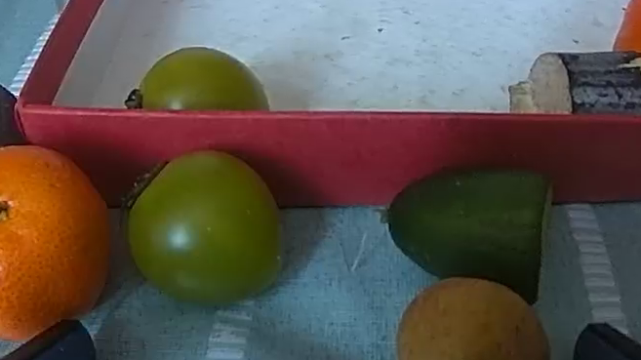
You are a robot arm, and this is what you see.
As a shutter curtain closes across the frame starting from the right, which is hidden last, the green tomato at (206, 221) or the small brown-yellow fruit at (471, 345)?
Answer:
the green tomato
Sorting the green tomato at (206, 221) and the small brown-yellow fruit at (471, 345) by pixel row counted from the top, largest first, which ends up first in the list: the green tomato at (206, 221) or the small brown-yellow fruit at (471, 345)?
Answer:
the small brown-yellow fruit
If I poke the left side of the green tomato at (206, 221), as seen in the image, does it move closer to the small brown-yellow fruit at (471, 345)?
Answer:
yes
